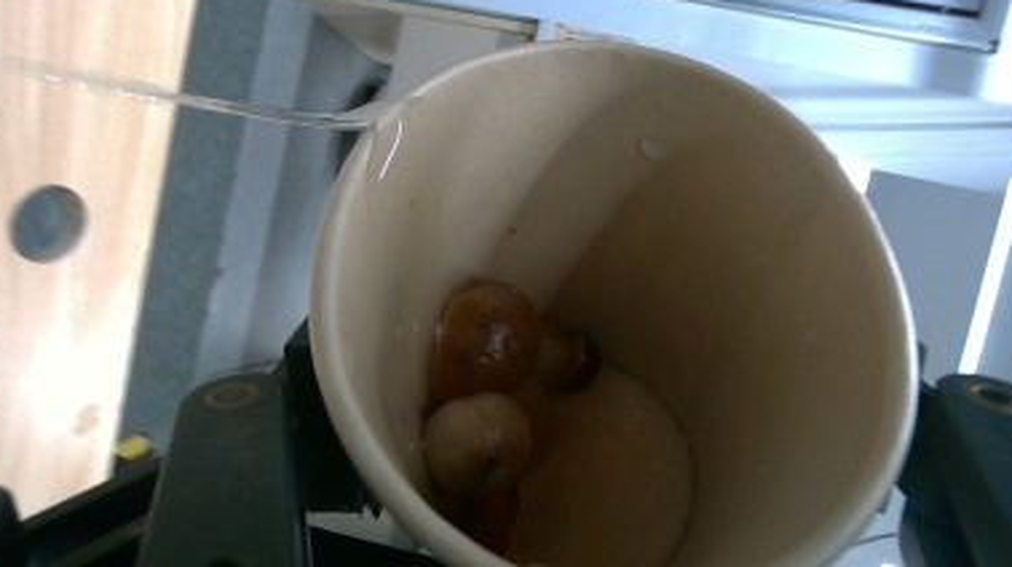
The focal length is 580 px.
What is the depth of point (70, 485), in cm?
42.2
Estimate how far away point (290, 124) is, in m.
1.64
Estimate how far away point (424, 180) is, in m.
0.10
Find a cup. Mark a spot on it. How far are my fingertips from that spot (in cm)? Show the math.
Where the fingertips would meet: pixel (571, 280), depth ≈ 11.2 cm
Cup: pixel (584, 172), depth ≈ 12.8 cm
Ahead = object depth − fingertip depth = 12.8 − 11.2 = 1.6 cm
Right of the fingertips ≈ 0.4 cm
Down from the fingertips ≈ -2.3 cm
Total distance = √(ahead² + right² + down²) = √(1.6² + 0.4² + (-2.3)²) = 2.8 cm
